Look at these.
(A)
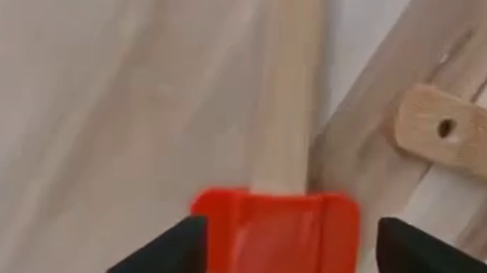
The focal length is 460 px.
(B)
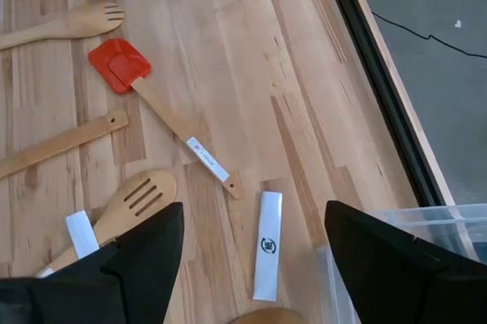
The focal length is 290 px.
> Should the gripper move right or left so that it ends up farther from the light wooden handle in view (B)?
right
